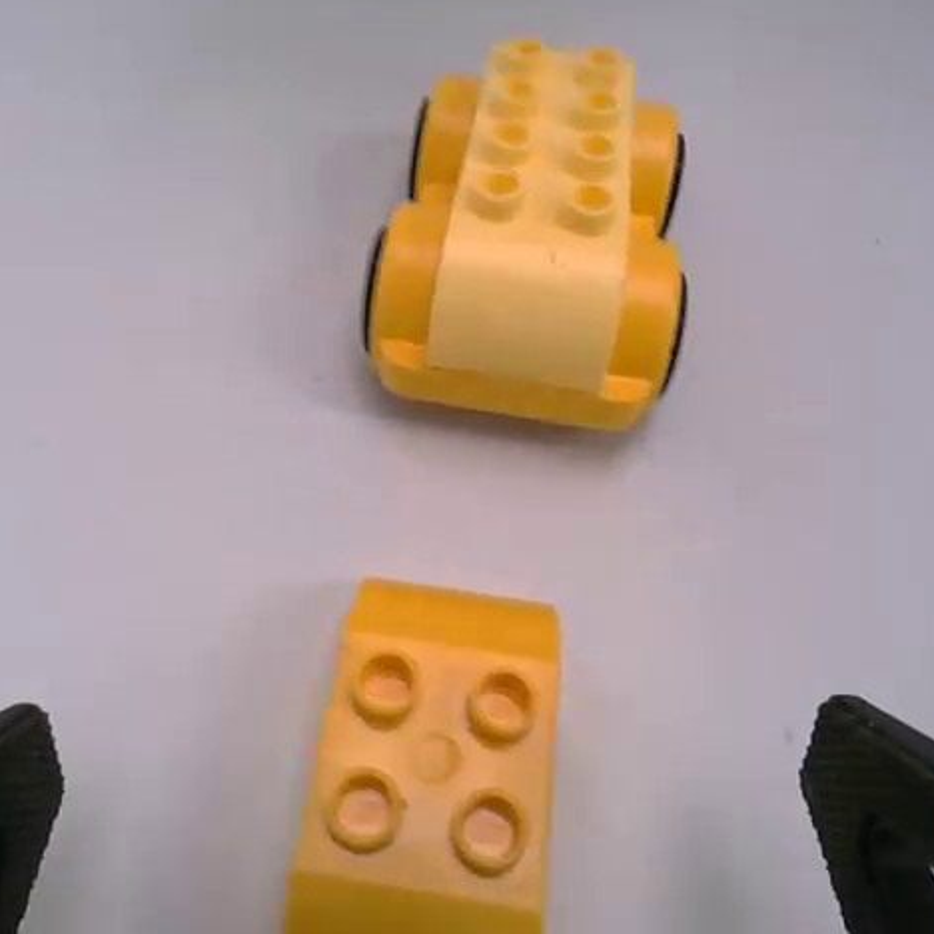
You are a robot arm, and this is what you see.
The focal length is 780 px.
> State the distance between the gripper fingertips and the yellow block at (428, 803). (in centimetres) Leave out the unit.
1.0
